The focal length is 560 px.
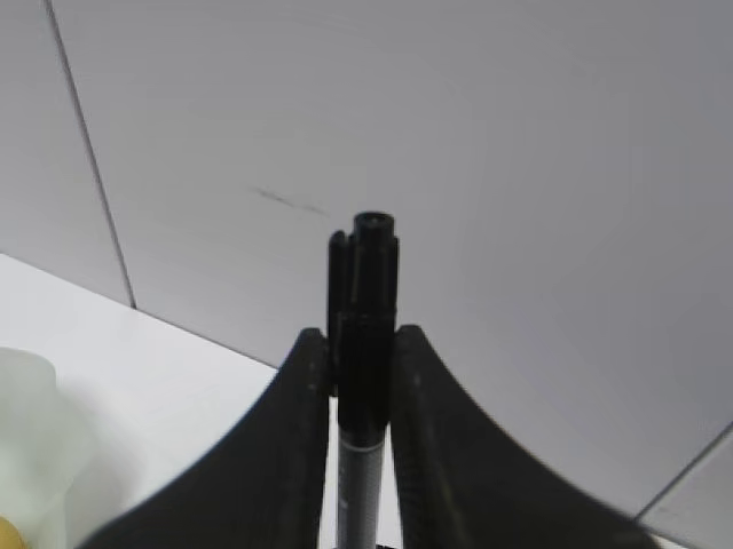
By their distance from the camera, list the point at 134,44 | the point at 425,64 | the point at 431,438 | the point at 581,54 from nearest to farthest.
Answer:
1. the point at 431,438
2. the point at 581,54
3. the point at 425,64
4. the point at 134,44

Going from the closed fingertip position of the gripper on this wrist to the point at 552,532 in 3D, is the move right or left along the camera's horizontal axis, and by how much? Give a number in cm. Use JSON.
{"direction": "right", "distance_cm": 1.9}

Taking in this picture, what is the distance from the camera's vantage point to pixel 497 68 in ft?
0.70

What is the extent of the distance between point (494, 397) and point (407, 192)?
0.467 feet

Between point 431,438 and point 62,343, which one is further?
point 62,343

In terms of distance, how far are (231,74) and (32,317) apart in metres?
0.27

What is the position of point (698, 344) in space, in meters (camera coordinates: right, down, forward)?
(0.145, 0.041, 0.250)

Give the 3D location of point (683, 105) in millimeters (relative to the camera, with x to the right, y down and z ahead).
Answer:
(108, -51, 195)

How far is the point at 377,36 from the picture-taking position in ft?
0.74

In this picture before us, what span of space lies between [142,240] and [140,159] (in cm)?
7.2

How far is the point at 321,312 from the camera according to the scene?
1.150ft

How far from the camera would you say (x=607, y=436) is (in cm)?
31.1

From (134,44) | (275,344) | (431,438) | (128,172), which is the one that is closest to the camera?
(431,438)

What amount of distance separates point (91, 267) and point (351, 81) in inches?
11.50

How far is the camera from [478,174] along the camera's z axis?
24.5cm

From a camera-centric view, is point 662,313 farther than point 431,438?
Yes

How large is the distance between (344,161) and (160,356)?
0.726 ft

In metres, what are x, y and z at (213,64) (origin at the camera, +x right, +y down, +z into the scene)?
(-0.074, -0.090, 0.269)

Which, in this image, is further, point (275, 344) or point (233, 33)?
point (275, 344)

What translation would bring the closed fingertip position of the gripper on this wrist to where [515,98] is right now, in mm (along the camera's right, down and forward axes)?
(58, -85, 97)

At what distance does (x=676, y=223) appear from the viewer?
0.725ft

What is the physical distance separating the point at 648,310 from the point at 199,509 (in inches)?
9.32

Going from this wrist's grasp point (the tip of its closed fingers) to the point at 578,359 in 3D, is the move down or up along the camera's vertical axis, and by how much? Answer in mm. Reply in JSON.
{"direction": "down", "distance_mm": 29}

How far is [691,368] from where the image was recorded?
260 mm

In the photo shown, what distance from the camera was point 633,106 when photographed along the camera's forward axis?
20.2 centimetres

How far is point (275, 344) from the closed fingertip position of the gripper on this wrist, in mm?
282

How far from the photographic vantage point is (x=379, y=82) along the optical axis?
238 millimetres
